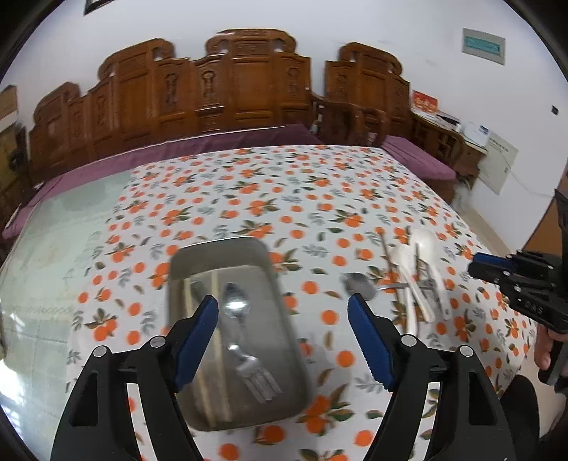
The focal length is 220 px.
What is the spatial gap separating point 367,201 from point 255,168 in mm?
278

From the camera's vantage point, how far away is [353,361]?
0.213 meters

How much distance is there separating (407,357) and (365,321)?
3.0 centimetres

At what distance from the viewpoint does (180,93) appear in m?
0.912

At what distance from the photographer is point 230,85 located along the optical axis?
3.167 ft

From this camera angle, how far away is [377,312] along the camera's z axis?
258 mm

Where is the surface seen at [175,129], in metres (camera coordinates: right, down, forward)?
(-0.609, -0.630, 1.005)

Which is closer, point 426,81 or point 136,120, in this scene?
point 136,120

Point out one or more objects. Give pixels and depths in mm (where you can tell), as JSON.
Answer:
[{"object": "fork", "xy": [259, 379], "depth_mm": 196}, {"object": "glass-topped table", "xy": [53, 248]}, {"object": "steel tray", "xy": [177, 269], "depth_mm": 247}, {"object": "metal spoon", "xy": [236, 305], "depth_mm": 242}]

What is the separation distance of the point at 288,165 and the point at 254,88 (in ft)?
2.743

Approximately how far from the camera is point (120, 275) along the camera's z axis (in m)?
0.271

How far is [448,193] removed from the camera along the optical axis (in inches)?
40.27

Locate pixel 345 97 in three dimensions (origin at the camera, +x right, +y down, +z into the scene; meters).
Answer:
(0.400, -0.924, 1.139)

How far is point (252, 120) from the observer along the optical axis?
1096mm

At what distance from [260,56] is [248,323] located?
1.330 metres

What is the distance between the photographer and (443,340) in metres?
0.221

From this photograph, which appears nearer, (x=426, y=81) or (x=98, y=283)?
(x=98, y=283)
